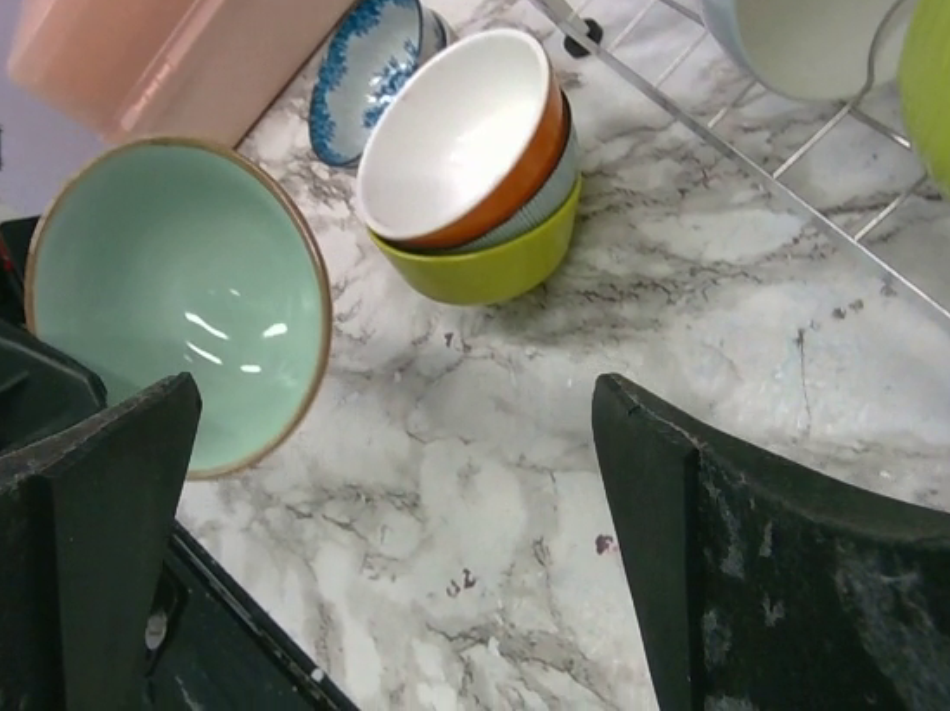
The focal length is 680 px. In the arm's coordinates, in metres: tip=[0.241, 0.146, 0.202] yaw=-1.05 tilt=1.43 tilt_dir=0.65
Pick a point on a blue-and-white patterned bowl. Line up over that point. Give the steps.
Blue-and-white patterned bowl: pixel (390, 35)
Going straight down, the gripper lands at: (728, 516)
Offset right in the picture ≈ -0.122 m
Offset up in the picture ≈ 0.319 m
Picture right, in the arm's axes = (cos(yaw), sin(yaw)) = (cos(-1.05), sin(-1.05)) = (0.498, -0.867)
Picture up, in the arm's axes = (-sin(yaw), cos(yaw)) = (0.867, 0.498)
Move = offset right × picture right + offset up × picture up = -0.122 × (0.498, -0.867) + 0.319 × (0.867, 0.498) = (0.216, 0.265) m
Target = tip + move = (0.241, 0.146) + (0.216, 0.265) = (0.457, 0.411) m
Length of the move = √(0.216² + 0.265²) = 0.342 m
Lined up before moving (within 0.02 m)? 0.342 ≥ 0.02, so no
